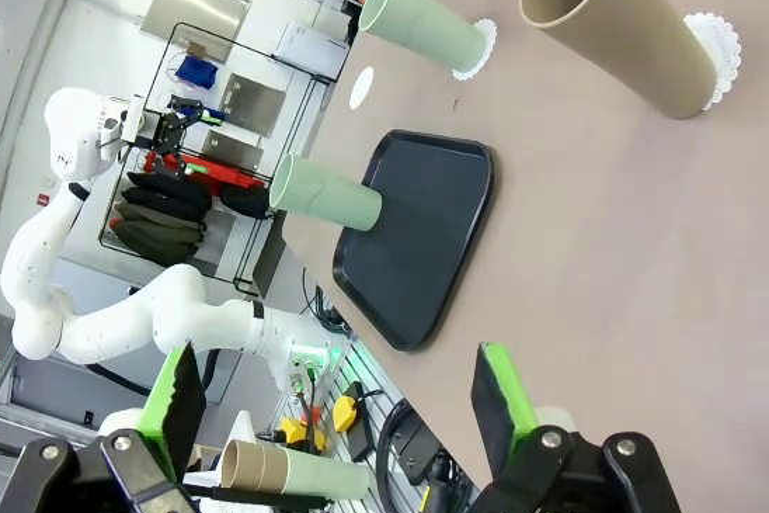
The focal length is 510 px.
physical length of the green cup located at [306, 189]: 169 mm.
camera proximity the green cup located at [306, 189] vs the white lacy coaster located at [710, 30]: The white lacy coaster.
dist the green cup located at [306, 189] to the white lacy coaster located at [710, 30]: 548 mm.
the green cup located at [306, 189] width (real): 70 mm.
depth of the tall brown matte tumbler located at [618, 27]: 259 mm.
